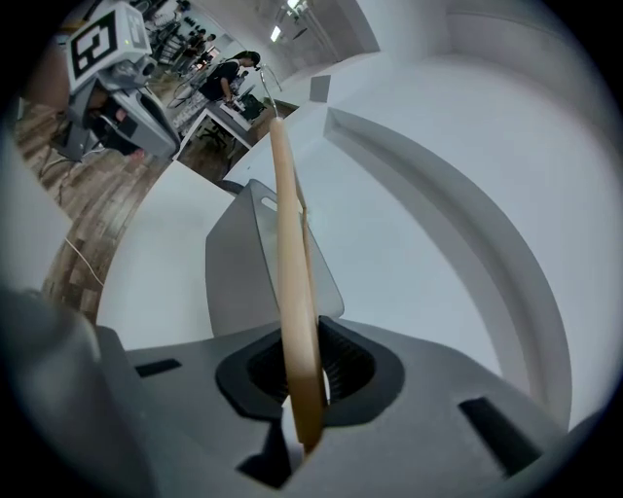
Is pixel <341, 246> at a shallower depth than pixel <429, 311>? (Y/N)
N
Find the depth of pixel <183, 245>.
about 31.2 cm
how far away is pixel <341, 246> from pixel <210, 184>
about 61.4 cm
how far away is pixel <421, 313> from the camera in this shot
about 36.8 cm
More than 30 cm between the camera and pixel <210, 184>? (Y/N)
Y
